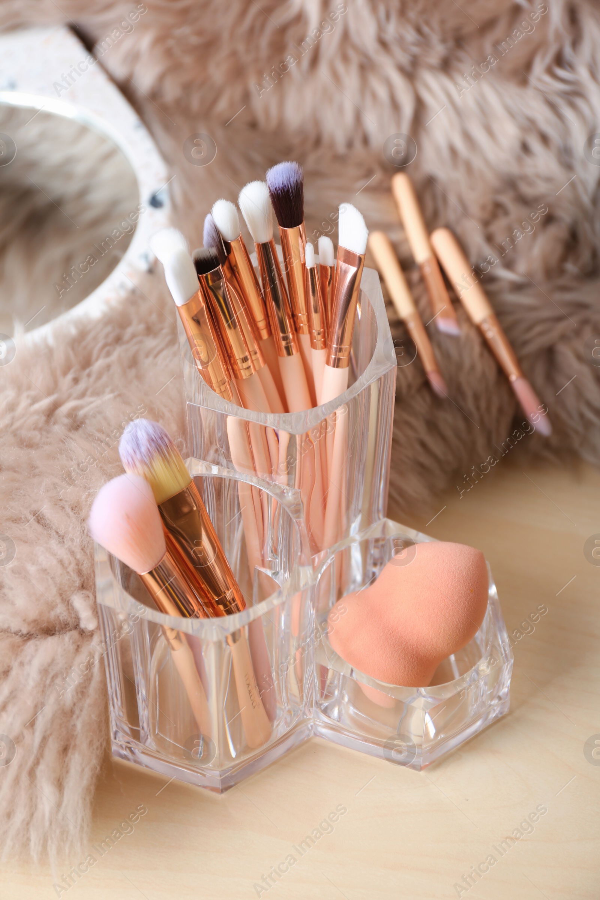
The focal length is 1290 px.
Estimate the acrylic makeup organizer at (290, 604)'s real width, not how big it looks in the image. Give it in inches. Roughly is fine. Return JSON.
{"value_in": 5}
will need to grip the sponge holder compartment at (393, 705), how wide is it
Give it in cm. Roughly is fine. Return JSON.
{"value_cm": 7}
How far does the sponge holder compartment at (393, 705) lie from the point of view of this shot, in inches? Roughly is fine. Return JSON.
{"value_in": 16}
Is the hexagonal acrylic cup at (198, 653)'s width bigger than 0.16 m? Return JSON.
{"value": false}
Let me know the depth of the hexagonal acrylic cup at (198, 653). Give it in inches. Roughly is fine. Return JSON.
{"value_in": 14}
